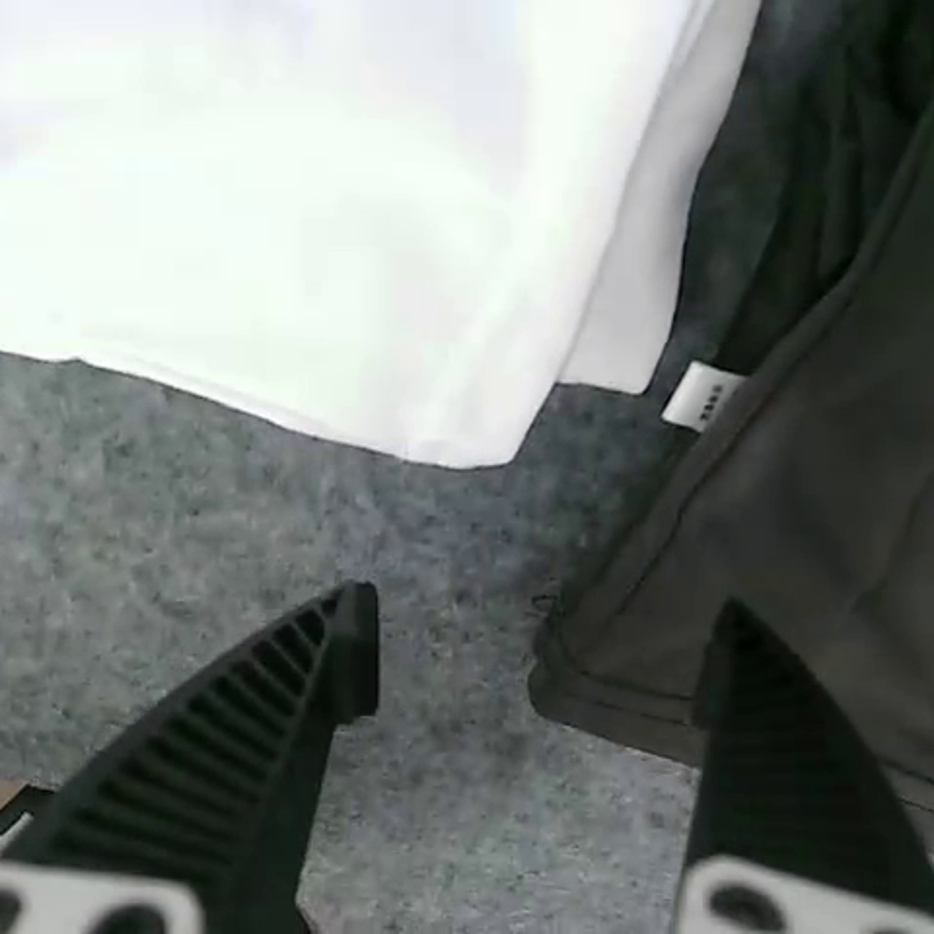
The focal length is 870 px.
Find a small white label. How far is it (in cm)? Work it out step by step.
Position in the image: (705, 390)
Edges: (685, 425), (718, 370)
Size in pixels = √((718 − 685)² + (425 − 370)²) = 64 px
Actual size ≈ 1.3 cm
Depth = focal length × actual size ÷ size in pixels = 870 × 1.3 ÷ 64 = 17.7 cm
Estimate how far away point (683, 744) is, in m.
0.197
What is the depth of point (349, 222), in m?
0.172
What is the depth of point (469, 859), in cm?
26.5
